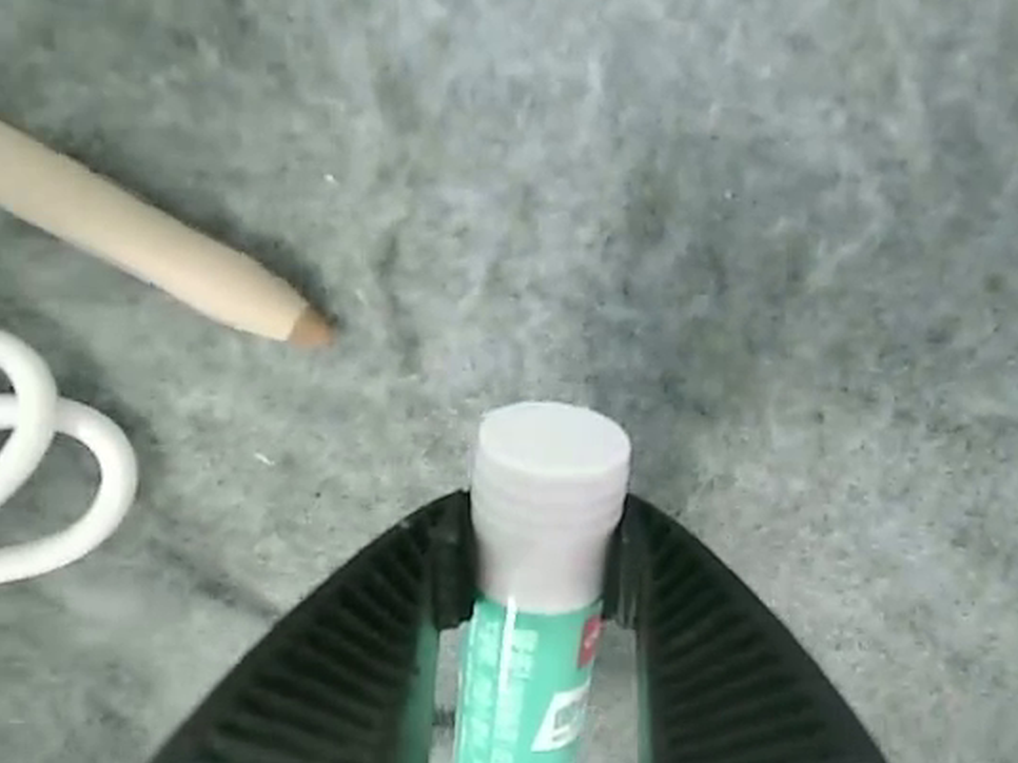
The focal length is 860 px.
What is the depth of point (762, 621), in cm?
10.3
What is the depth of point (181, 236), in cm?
13.4
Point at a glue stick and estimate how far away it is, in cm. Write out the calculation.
Position in the image: (548, 470)
Edge pixels: (472, 620), (597, 630)
Size in pixels = sqrt((597 - 472)**2 + (630 - 620)**2) = 125 px
Actual size ~ 1.8 cm
Depth = focal length * actual size / size in pixels = 860 * 1.8 / 125 = 12.4 cm
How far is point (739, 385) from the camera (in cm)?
14.9
